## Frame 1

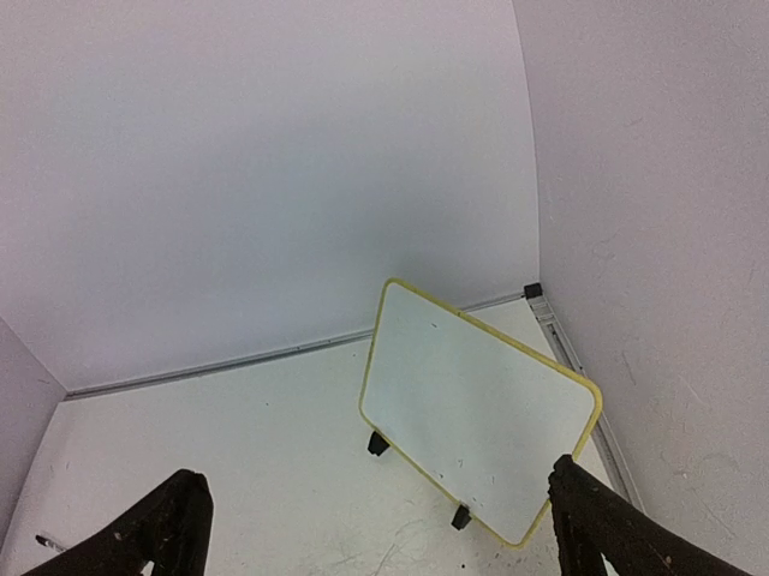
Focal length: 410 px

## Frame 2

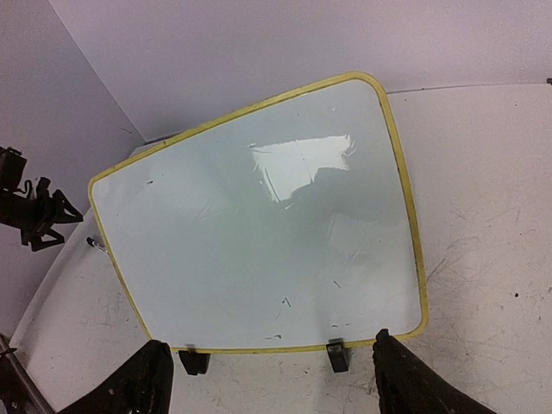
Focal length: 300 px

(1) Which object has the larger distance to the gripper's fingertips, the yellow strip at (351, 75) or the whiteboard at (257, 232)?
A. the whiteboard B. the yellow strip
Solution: B. the yellow strip
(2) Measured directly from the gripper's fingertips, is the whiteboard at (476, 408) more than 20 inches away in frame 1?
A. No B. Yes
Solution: A. No
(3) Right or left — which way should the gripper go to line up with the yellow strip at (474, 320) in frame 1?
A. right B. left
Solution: A. right
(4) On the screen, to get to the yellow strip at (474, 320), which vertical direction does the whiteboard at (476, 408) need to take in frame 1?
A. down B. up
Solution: B. up
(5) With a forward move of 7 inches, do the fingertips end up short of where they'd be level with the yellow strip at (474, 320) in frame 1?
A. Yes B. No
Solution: A. Yes
